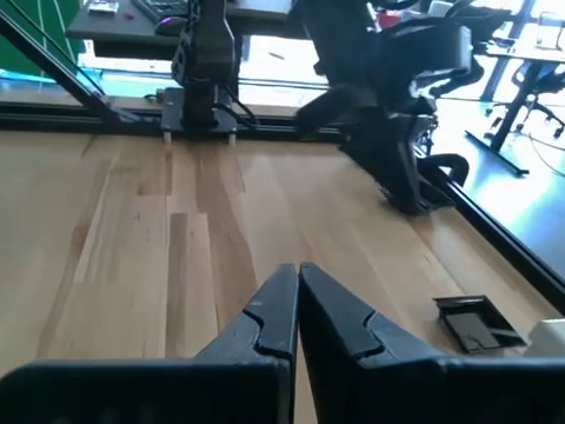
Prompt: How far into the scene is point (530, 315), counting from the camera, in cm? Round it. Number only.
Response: 41

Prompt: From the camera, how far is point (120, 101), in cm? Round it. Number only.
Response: 68

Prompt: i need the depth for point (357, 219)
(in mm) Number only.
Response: 516

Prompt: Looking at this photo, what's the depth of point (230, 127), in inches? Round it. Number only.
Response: 26

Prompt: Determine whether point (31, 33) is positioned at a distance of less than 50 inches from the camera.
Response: yes

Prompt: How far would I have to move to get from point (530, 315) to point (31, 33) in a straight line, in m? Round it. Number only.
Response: 0.75

